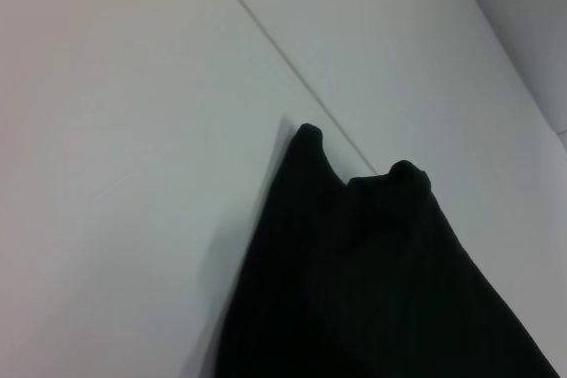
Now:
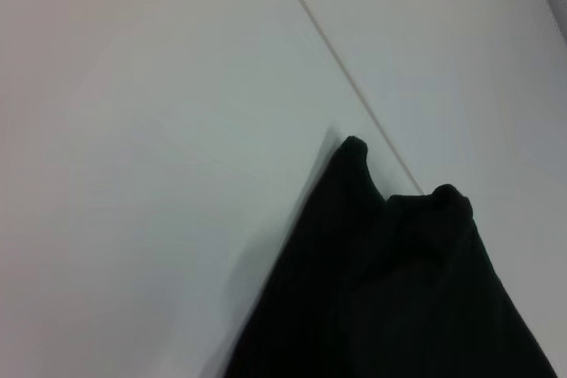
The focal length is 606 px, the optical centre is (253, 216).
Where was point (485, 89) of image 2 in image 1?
[423, 79]
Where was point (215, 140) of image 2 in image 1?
[173, 131]
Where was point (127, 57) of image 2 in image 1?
[76, 52]
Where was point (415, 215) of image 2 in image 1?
[376, 192]
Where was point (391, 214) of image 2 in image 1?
[353, 193]
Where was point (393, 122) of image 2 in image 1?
[342, 111]
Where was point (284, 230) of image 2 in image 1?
[252, 216]
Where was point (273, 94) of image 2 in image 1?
[224, 86]
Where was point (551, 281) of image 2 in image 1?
[509, 255]
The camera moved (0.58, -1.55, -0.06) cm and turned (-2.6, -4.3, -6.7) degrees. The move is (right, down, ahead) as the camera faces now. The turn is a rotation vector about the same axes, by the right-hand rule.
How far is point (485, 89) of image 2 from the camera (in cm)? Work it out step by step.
Same point in image 1: (423, 79)
Lens distortion: small
Corrected for the turn = (423, 79) rotated by (2.6, 4.3, 6.7) degrees = (492, 70)
Disparity in y = 70 - 89 = -19 px
Pixels from centre = 70 - 216 = -146 px
Depth = (focal length * move down - pixels from centre * move ahead) / disparity = (606 * (-1.55) - (-146) * (-0.06)) / (-19) = (-939.3 - 8.76) / (-19) = -948.06 / (-19) = 49.9 cm
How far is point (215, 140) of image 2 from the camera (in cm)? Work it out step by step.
Same point in image 1: (173, 131)
Lens distortion: small
Corrected for the turn = (173, 131) rotated by (2.6, 4.3, 6.7) degrees = (230, 97)
Disparity in y = 97 - 140 = -43 px
Pixels from centre = 97 - 216 = -119 px
Depth = (focal length * move down - pixels from centre * move ahead) / disparity = (606 * (-1.55) - (-119) * (-0.06)) / (-43) = (-939.3 - 7.14) / (-43) = -946.44 / (-43) = 22.0 cm
